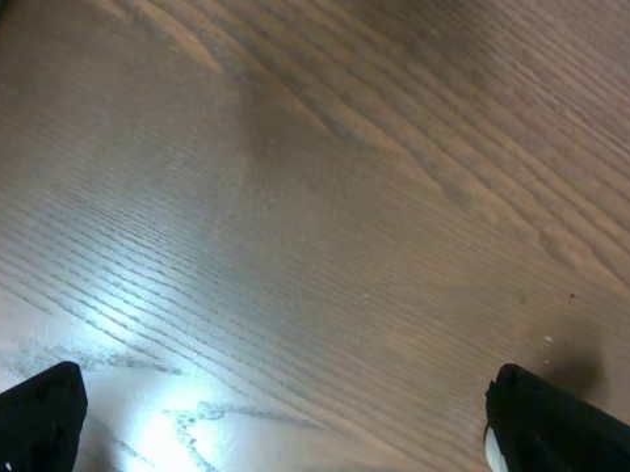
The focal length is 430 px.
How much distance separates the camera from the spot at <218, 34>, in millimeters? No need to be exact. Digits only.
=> 250
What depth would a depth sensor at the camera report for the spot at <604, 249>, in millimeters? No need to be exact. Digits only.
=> 323
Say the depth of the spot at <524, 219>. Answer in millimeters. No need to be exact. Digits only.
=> 307
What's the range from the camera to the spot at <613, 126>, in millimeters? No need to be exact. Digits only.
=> 309
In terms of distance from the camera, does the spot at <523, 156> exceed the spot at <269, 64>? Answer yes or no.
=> Yes
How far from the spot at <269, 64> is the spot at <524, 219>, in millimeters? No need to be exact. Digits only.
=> 202
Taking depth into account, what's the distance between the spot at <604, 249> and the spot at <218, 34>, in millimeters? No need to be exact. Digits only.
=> 306
